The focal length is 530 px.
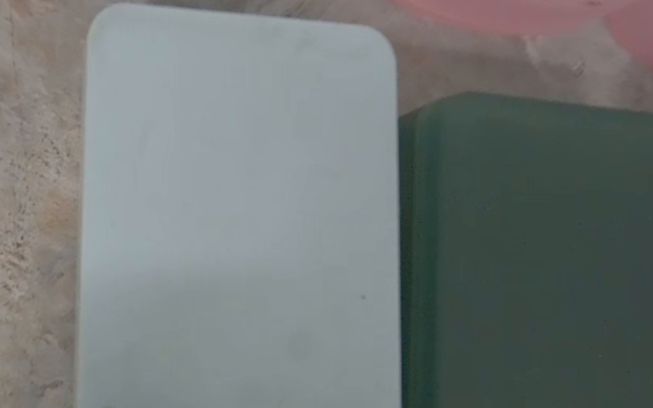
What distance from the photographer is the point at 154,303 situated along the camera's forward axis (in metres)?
0.087

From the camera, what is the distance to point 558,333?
0.142 m

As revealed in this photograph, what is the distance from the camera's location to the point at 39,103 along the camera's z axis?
0.353 ft

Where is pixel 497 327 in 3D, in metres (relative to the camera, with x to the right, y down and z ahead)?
(0.034, 0.025, 0.135)

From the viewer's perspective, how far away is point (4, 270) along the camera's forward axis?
0.338ft

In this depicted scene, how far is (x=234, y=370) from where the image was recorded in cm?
9.2

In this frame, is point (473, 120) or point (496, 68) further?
point (496, 68)

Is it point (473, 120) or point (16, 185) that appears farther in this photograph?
point (473, 120)

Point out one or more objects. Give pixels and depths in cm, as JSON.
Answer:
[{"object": "pale mint pencil case", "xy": [240, 218], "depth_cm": 9.7}]

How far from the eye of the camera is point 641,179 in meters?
0.154

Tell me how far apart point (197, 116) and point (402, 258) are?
59mm

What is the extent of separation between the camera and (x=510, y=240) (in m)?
0.138

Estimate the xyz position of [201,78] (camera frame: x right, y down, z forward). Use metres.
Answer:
(-0.023, -0.021, 0.095)

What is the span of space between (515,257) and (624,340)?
0.032m

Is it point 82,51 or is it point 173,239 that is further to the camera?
point 82,51

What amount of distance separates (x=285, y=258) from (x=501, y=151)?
0.061 metres

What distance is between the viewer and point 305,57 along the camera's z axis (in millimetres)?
105
